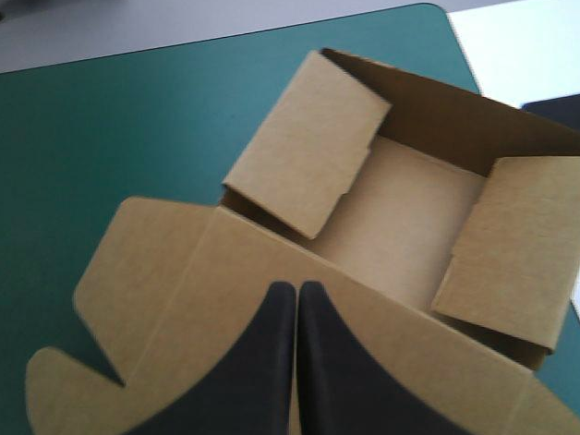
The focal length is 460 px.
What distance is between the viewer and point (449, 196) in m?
0.496

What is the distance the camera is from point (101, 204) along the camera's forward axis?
54.4 centimetres

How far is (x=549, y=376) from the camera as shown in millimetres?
422

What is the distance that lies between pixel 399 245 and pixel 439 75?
0.803 ft

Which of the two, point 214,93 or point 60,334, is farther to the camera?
point 214,93

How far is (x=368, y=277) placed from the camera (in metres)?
0.467

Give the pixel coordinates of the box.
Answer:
(209, 261)

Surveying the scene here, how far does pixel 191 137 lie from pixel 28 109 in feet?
0.786

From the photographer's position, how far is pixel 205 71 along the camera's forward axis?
0.617 meters

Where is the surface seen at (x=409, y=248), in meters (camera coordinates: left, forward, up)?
(-0.124, 0.477, -0.032)

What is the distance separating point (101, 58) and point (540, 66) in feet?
1.939

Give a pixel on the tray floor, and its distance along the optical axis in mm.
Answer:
(404, 217), 492 mm

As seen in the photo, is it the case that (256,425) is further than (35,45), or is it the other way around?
(35,45)

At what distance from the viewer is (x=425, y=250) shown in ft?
1.556

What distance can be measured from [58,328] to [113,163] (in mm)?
200

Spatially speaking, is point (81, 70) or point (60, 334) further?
point (81, 70)

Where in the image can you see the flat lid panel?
(162, 299)

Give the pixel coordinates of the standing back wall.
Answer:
(439, 101)

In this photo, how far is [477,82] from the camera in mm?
568

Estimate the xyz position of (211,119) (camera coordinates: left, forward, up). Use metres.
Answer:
(0.100, 0.581, 0.126)

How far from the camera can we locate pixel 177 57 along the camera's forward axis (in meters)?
0.633
